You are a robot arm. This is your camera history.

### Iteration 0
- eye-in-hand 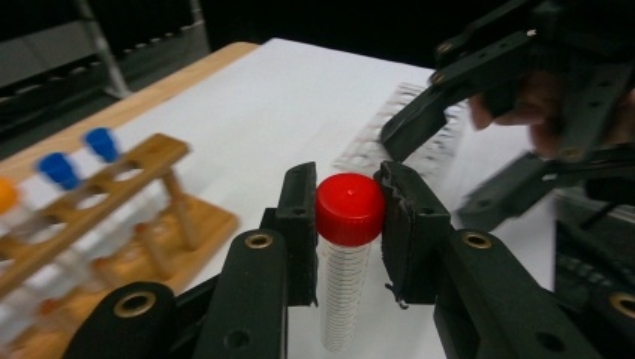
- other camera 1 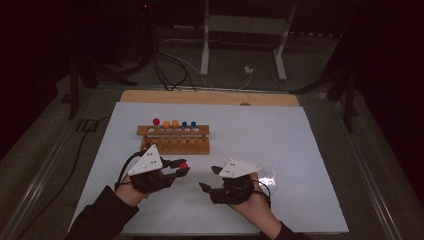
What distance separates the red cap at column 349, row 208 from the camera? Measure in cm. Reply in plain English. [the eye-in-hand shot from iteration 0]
Around 9.5 centimetres.
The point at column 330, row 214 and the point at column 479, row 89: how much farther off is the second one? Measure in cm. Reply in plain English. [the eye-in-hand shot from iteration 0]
7.4 centimetres farther.

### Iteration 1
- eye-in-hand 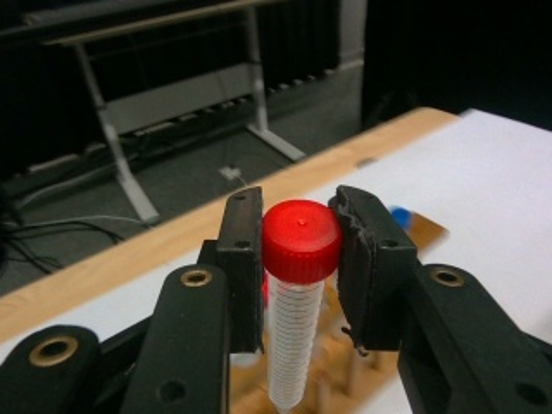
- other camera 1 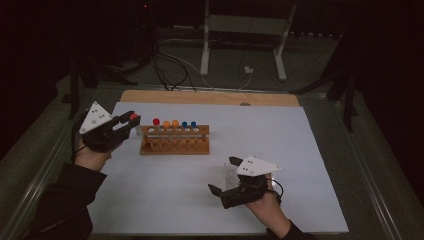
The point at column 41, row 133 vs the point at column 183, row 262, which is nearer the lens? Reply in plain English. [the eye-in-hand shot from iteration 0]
The point at column 183, row 262, by the look of it.
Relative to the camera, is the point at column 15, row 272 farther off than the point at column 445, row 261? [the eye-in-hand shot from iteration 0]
Yes
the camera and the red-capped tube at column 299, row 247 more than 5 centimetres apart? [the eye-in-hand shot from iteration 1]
Yes
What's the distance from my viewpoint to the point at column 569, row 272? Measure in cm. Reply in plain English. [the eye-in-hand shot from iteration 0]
30.1 centimetres or so.
